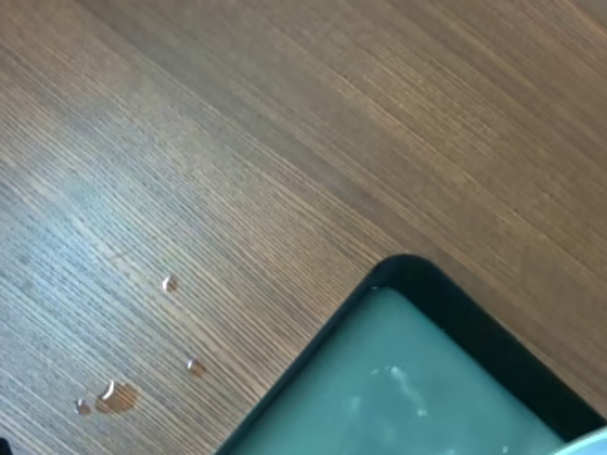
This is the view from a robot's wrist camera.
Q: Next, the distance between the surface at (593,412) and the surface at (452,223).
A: 13.4 cm
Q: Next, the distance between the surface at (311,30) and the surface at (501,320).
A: 22.3 cm
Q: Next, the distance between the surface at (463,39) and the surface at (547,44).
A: 6.7 cm
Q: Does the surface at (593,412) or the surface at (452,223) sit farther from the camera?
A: the surface at (452,223)
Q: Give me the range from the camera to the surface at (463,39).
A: 42.1 cm
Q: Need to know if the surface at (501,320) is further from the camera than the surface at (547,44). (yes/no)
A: no
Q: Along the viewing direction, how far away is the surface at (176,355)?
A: 31.1 cm
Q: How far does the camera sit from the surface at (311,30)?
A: 39.8 cm
